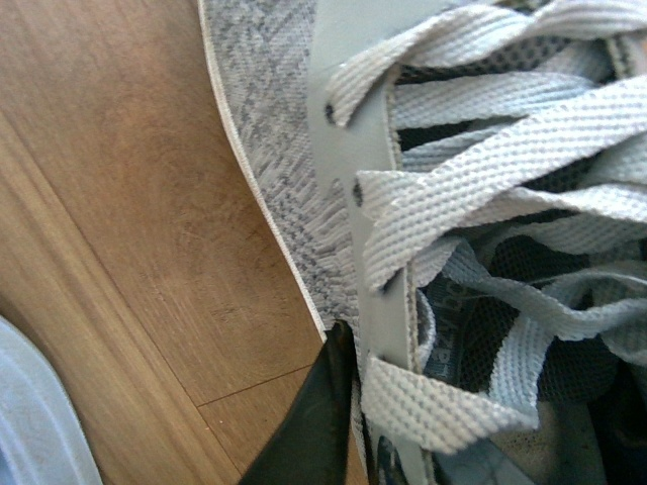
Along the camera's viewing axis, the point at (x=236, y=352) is 0.16 m out.
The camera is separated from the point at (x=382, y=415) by 0.07 m.
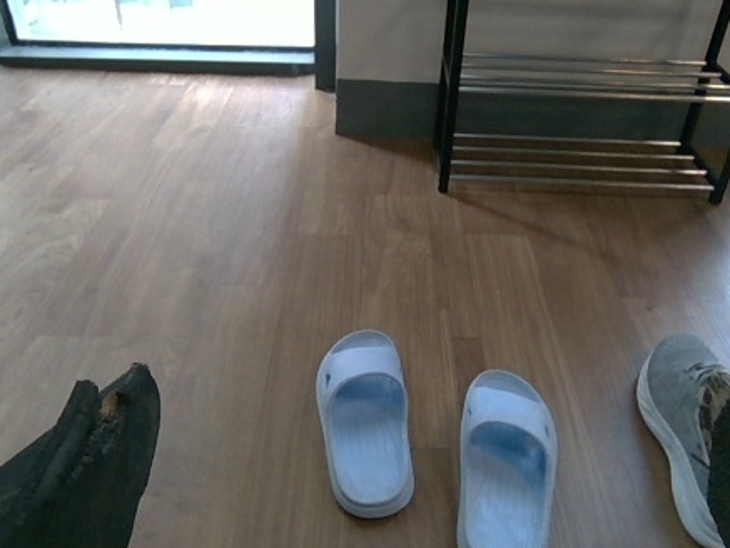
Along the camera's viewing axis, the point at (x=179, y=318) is 0.88 m out.
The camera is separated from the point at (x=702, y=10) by 1.16 m.
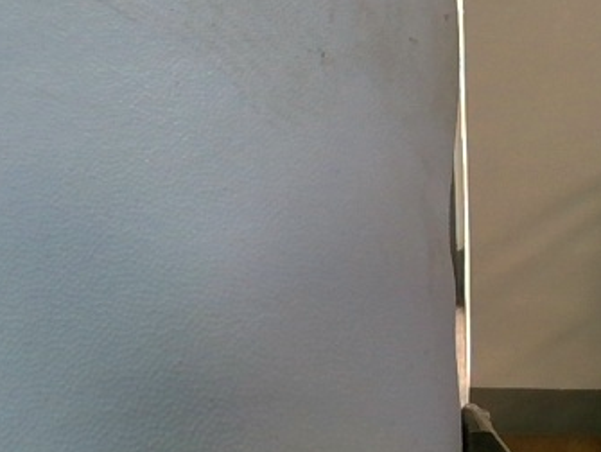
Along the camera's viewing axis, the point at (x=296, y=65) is 0.08 m out.
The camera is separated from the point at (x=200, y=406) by 0.07 m.
